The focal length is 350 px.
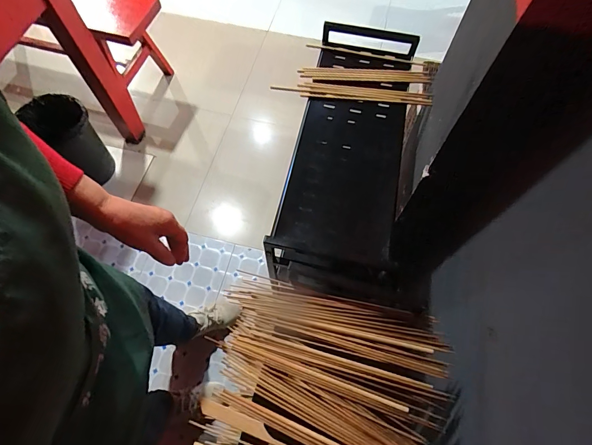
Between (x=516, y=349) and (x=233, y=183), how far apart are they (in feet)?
3.858

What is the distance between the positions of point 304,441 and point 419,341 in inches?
9.22

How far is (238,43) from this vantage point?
158.7 centimetres

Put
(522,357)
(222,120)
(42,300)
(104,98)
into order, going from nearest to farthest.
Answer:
(42,300)
(522,357)
(104,98)
(222,120)

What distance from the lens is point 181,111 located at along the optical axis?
1.511 meters

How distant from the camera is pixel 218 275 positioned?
124.5 cm

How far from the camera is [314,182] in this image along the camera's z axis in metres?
0.709

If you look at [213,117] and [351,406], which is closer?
[351,406]

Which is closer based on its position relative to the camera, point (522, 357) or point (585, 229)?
point (585, 229)

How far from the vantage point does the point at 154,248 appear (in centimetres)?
45.7

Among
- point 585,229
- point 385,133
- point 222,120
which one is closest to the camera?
point 585,229

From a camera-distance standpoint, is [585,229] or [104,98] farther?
[104,98]

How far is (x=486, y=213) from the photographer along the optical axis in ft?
2.568

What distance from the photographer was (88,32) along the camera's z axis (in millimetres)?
1093

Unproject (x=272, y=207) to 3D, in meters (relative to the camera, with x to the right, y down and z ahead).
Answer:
(-0.103, -0.064, 1.521)

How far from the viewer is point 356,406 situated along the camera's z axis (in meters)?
0.530

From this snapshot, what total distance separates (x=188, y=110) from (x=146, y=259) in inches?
26.58

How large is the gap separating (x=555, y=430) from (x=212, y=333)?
869 millimetres

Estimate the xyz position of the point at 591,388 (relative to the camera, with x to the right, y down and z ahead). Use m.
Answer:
(0.465, 0.261, 0.551)

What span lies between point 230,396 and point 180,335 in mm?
490

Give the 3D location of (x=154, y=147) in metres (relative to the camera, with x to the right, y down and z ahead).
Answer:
(-0.583, -0.308, 1.448)

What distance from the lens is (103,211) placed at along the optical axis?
1.334ft

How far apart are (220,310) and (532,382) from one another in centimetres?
86.6
